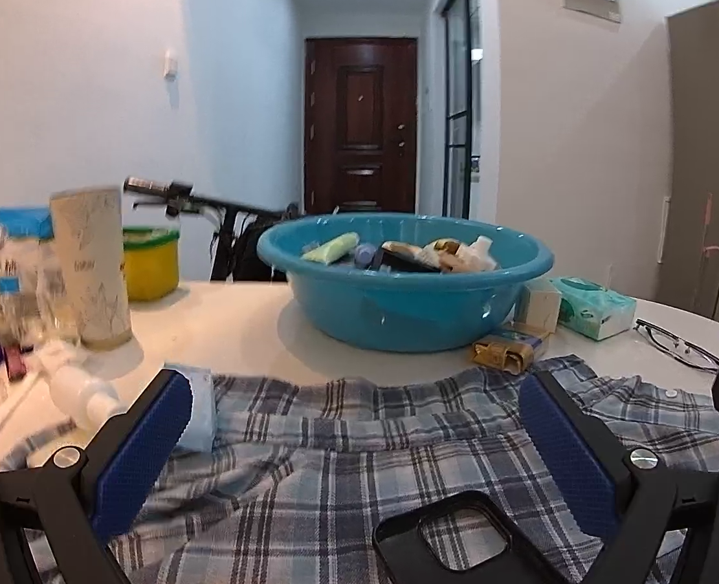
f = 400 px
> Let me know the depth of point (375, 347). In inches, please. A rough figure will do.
Roughly 15 in.
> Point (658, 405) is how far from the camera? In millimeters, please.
275 mm or so.
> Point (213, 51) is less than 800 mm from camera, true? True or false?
false
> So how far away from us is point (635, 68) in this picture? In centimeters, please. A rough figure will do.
Roughly 128 cm.
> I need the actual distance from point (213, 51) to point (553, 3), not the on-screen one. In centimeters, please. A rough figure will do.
155 cm
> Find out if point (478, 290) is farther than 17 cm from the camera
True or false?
true
